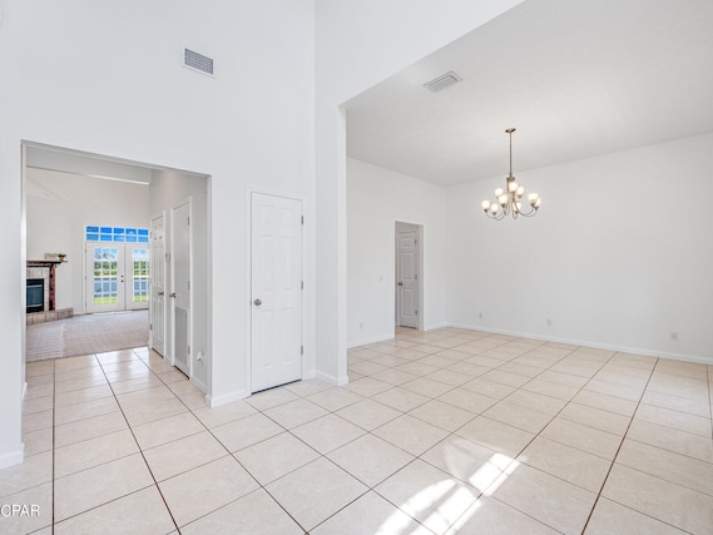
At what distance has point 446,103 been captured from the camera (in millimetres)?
3702

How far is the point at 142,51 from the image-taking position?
270cm

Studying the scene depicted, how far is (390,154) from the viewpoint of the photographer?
540 centimetres

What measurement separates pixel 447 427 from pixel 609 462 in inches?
43.2

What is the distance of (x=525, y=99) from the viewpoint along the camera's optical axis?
3646mm

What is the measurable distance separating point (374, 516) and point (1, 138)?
11.1ft

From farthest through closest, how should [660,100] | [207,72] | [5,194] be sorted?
[660,100]
[207,72]
[5,194]

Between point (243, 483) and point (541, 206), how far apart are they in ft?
20.8

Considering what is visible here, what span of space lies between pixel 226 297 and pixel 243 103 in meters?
2.03

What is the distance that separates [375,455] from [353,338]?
3268 millimetres

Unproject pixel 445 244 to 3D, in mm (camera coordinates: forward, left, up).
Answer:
(7489, -2065, 523)

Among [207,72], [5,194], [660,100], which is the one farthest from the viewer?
[660,100]

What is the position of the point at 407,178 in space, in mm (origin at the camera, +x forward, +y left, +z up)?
(6607, -1051, 1831)

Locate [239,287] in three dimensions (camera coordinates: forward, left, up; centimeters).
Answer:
(329, 121, -21)

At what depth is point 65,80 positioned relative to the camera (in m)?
2.36

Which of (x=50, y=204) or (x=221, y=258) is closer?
(x=221, y=258)

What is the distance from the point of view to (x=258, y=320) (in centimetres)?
345

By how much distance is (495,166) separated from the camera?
6007mm

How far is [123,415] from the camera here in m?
2.88

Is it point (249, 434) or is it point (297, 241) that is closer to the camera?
point (249, 434)

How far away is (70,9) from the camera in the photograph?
2386mm

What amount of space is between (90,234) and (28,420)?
8140 millimetres

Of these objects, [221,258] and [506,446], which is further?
[221,258]
